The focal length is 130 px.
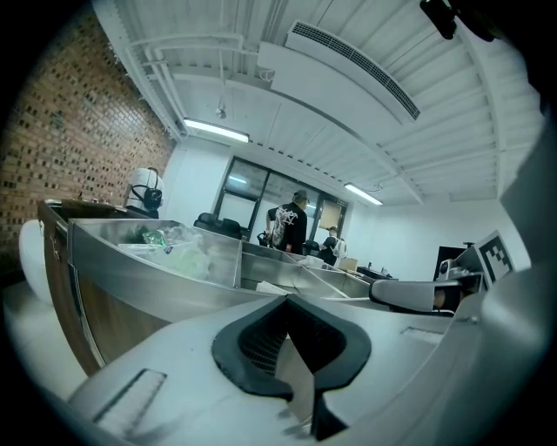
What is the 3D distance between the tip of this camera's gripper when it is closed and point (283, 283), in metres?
0.31

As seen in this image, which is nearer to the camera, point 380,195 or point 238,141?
point 238,141

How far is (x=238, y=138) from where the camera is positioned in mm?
1819

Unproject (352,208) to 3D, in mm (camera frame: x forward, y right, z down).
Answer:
(3416, 2030, -401)

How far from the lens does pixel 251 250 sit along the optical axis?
566 millimetres

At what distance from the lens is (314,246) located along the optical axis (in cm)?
240.6

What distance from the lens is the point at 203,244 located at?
0.48 metres

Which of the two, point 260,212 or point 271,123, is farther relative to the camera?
point 260,212

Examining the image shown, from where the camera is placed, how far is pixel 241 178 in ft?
9.46

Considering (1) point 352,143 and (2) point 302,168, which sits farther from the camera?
(2) point 302,168

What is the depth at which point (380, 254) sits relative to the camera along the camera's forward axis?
9.401 feet

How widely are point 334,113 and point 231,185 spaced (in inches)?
95.49

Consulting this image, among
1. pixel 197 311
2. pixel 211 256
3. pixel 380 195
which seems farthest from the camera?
pixel 380 195

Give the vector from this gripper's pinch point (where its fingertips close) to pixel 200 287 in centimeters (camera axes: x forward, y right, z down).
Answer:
(2.5, -10.4, 2.4)

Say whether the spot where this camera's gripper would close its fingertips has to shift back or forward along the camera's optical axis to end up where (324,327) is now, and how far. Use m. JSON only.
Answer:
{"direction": "back", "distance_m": 0.051}

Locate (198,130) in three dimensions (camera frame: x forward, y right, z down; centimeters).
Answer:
(217.0, -171.0, -195.8)

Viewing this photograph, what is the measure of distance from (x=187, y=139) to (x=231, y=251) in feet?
10.63

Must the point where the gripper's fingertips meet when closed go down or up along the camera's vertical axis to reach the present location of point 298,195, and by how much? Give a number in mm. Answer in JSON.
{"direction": "up", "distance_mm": 343}

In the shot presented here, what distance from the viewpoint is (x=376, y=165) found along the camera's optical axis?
198.6cm

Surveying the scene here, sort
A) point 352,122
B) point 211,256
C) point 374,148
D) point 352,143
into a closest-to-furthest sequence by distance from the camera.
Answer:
point 211,256 < point 352,122 < point 374,148 < point 352,143

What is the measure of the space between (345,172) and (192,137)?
352.9 centimetres

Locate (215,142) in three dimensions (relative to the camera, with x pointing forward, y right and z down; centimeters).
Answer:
(247.3, -142.9, -178.5)

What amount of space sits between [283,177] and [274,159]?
0.53 meters

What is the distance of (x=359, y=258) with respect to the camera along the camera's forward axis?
3364 mm

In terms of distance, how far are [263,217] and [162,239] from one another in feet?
8.83

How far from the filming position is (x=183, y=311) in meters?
0.13

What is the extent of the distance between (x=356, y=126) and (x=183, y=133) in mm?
3279
